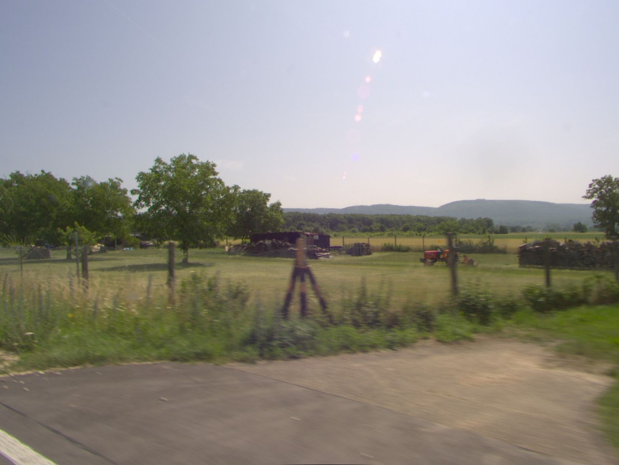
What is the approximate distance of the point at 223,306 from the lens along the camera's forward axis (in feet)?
24.8

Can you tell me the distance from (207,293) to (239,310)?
0.98 meters

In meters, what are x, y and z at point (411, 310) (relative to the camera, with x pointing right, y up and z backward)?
(2.10, -1.55, -7.74)

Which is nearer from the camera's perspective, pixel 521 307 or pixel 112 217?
pixel 521 307

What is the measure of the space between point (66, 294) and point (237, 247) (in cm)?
4336

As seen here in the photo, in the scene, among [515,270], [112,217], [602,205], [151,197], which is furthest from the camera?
[602,205]

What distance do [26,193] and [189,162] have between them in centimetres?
1973

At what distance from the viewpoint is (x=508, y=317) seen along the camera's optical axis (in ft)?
28.4

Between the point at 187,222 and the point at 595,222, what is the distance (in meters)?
78.3

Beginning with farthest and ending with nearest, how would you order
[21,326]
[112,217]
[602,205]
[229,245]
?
1. [602,205]
2. [229,245]
3. [112,217]
4. [21,326]

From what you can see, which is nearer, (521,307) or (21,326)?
(21,326)

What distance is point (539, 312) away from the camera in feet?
30.3

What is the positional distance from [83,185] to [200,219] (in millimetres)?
21080

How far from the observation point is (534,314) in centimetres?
866

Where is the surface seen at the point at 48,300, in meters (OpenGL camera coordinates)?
(-4.53, -1.14, -6.78)

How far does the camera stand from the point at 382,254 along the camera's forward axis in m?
40.6

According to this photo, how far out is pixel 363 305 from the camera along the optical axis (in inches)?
283

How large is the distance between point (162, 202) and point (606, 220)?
259 ft

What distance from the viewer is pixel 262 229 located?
168 feet

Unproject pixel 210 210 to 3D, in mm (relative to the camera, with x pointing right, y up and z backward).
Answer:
(-8228, 1701, -32098)

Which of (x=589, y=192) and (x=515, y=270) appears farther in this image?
(x=589, y=192)

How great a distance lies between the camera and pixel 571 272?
2067cm

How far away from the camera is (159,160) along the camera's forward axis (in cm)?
3026
